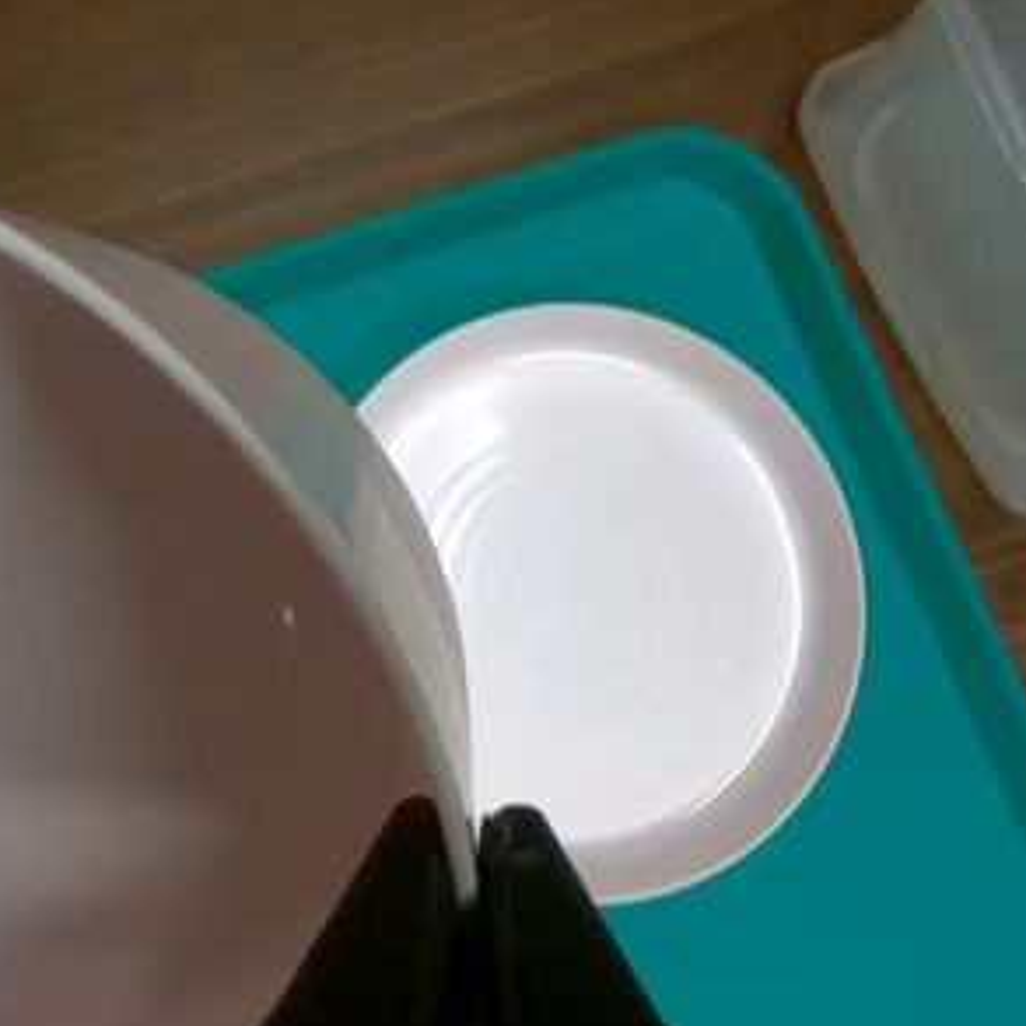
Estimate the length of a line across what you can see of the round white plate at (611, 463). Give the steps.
Actual size ~ 18.4 cm
Edges: (557, 304), (723, 865)
Size in the image = sqrt((723 - 557)**2 + (865 - 304)**2) = 585 px
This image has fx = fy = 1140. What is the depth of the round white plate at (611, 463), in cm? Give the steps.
Depth = focal length * actual size / size in the image = 1140 * 18.4 / 585 = 35.9 cm
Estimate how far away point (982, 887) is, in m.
0.386
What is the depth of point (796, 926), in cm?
37.1
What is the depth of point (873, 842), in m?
0.382
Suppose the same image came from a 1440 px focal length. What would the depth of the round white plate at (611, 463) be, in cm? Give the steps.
Depth = focal length * actual size / size in the image = 1440 * 18.4 / 585 = 45.3 cm
